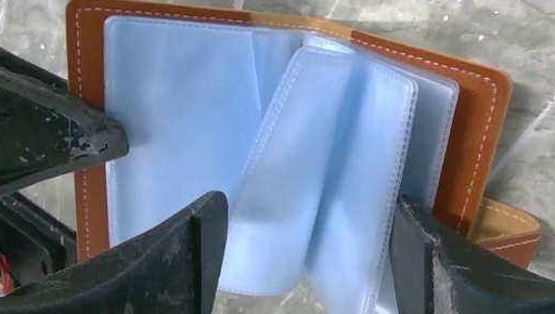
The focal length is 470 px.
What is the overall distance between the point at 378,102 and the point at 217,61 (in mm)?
59

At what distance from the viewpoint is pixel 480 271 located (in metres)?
0.080

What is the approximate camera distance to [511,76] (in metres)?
0.136

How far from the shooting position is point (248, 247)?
0.155 metres

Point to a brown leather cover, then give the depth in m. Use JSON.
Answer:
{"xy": [480, 133], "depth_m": 0.124}

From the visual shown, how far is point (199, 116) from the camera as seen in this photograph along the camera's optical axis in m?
0.167

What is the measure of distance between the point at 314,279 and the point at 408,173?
2.14 inches

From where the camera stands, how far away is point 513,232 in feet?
0.456

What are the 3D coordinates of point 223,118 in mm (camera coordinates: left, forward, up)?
(18, 168, 14)

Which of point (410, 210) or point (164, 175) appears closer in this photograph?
point (410, 210)

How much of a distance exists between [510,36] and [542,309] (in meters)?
0.113

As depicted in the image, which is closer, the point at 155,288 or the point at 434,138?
the point at 155,288

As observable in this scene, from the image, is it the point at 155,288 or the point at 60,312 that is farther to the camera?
the point at 155,288

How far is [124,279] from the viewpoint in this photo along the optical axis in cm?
8.4

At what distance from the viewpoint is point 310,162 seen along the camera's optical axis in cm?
14.5

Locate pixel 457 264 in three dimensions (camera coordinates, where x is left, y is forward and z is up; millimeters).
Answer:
(-33, 84, -20)

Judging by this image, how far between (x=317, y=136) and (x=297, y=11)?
60mm

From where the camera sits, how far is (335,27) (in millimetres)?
159
